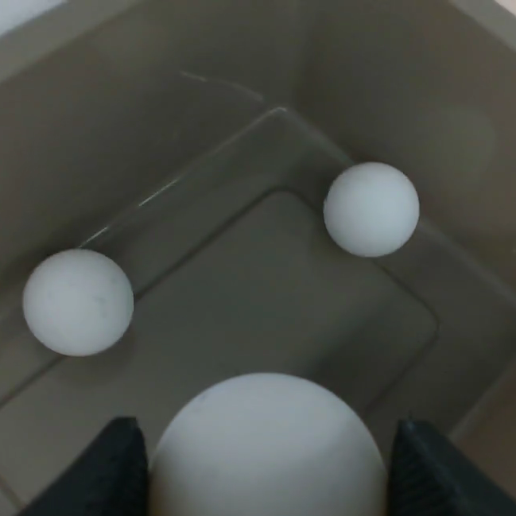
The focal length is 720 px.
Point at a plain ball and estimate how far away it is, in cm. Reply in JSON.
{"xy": [372, 203], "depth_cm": 30.3}
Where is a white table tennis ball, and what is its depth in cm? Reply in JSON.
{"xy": [79, 295], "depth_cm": 26.6}
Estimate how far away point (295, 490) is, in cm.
10.7
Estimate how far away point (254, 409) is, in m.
0.114
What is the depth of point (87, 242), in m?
0.317
